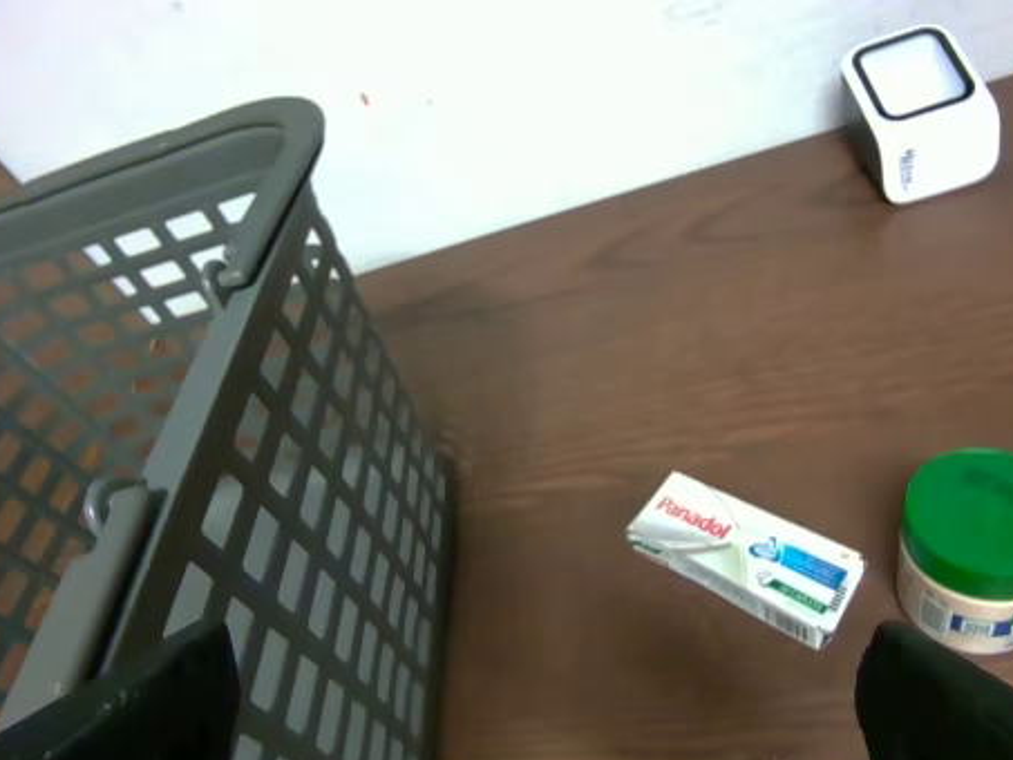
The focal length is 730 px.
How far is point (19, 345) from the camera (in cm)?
42.6
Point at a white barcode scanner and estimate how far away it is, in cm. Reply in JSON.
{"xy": [924, 115], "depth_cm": 53.9}
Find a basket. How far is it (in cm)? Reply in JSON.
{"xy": [39, 378], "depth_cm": 43.6}
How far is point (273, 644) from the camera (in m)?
0.26
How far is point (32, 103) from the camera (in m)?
0.63
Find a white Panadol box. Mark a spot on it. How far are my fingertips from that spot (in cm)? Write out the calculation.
Where the fingertips would meet: at (541, 659), depth: about 9.5 cm
White Panadol box: at (754, 557), depth: about 38.8 cm
Forward = object depth - fingertip depth = 38.8 - 9.5 = 29.3 cm
Right of the fingertips: about 11.1 cm
Down from the fingertips: about 4.9 cm
Straight-line distance = sqrt(forward^2 + right^2 + down^2) = sqrt(29.3^2 + 11.1^2 + 4.9^2) = 31.7 cm
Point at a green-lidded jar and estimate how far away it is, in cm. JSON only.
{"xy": [987, 524], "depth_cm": 30.7}
